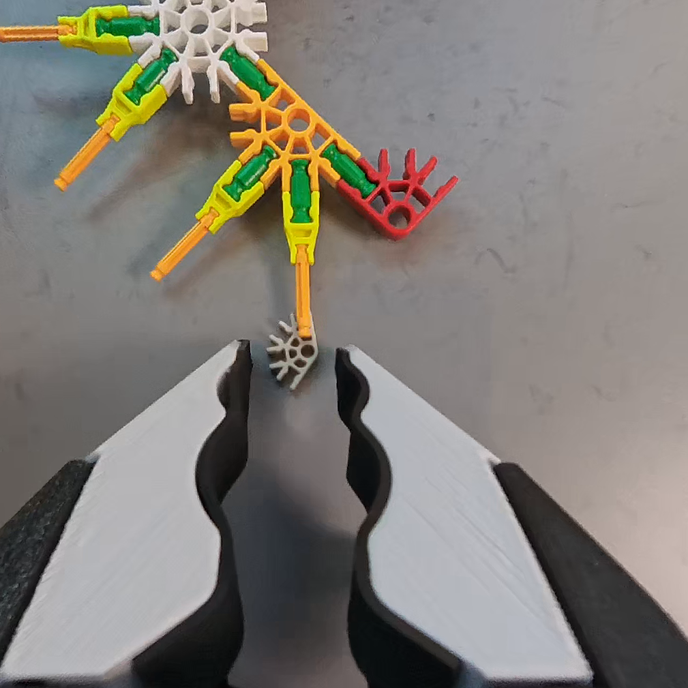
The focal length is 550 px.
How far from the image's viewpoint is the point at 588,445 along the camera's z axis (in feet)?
0.521

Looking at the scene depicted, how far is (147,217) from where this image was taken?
164 millimetres

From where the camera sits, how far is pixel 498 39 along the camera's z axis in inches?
7.27

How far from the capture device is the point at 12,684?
0.180 ft

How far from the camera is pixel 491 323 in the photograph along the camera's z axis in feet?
0.540

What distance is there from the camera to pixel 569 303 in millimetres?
168

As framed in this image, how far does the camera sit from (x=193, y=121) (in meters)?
0.172
